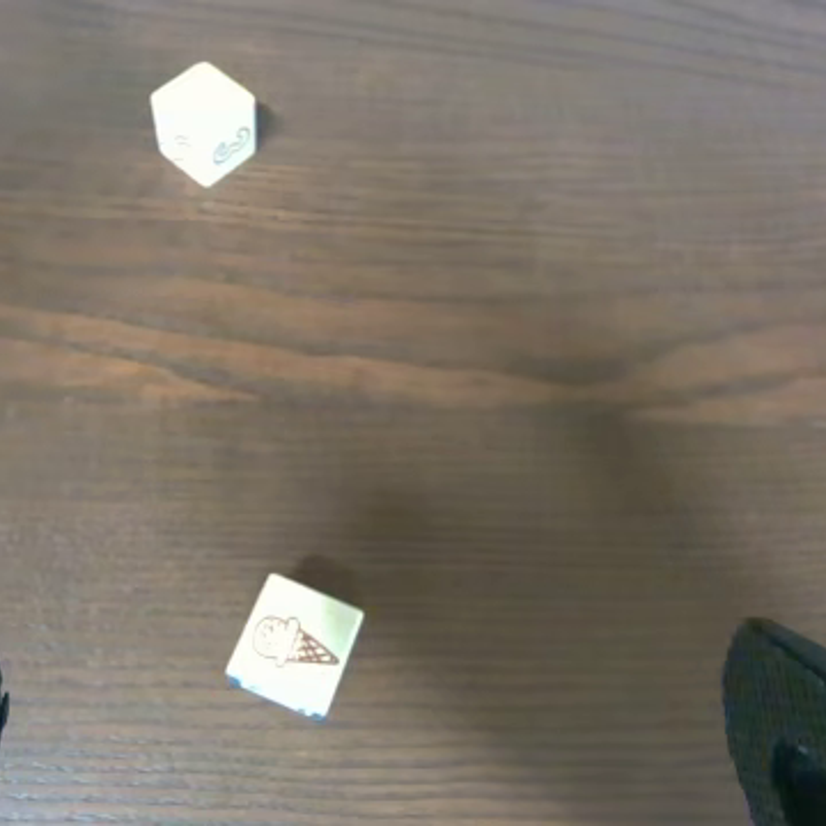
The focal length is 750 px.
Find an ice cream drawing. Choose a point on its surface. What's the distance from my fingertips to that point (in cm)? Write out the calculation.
Where the fingertips would meet: at (349, 683), depth ≈ 9.5 cm
Ice cream drawing: at (283, 643), depth ≈ 20.7 cm
Ahead = object depth - fingertip depth = 20.7 - 9.5 = 11.2 cm
Right of the fingertips ≈ -1.9 cm
Down from the fingertips ≈ 3.0 cm
Total distance = √(ahead² + right² + down²) = √(11.2² + (-1.9)² + 3.0²) = 11.7 cm
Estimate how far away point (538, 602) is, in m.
0.250
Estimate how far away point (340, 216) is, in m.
0.311
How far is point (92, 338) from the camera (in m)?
0.275
